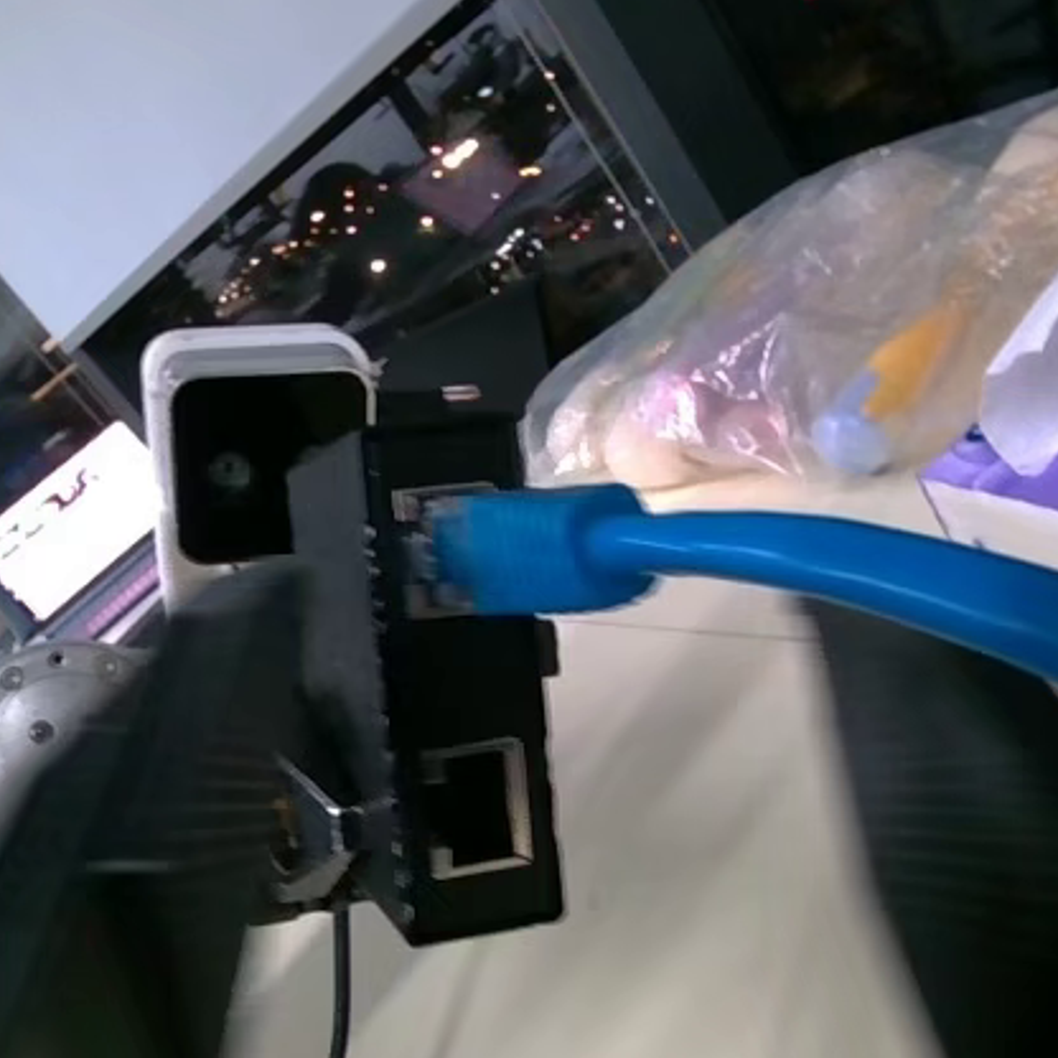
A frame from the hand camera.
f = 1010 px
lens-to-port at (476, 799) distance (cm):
13
